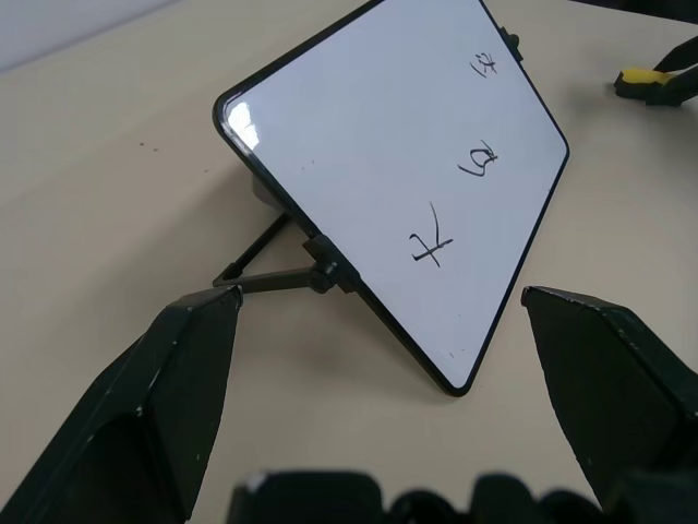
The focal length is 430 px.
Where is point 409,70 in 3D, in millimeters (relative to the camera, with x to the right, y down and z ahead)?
(35, -111, 247)

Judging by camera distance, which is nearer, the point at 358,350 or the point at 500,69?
the point at 358,350

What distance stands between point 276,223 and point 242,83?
0.134m

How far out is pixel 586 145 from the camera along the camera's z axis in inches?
14.33

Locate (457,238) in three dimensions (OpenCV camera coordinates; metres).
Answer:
(0.062, -0.014, 0.248)

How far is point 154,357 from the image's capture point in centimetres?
6.4

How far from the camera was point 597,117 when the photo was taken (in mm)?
391

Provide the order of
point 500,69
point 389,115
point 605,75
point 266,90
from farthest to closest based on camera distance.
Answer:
point 605,75
point 500,69
point 389,115
point 266,90

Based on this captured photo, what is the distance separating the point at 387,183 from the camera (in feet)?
0.726

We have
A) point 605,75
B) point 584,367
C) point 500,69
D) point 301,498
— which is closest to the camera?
point 301,498

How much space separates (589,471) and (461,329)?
160 mm

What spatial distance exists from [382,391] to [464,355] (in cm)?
4.8

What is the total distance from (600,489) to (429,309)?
0.151m

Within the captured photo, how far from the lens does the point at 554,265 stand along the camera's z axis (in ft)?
0.929

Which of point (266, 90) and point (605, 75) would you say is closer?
point (266, 90)

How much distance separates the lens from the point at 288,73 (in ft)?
0.634

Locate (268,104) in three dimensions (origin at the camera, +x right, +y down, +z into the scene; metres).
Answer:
(-0.034, -0.068, 0.184)

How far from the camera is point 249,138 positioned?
0.176 meters

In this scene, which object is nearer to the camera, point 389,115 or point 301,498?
point 301,498

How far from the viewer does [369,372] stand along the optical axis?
23.8 centimetres

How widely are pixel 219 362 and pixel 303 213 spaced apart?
0.358ft

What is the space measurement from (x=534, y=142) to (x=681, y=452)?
0.985 ft

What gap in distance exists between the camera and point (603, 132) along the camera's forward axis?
1.231 ft
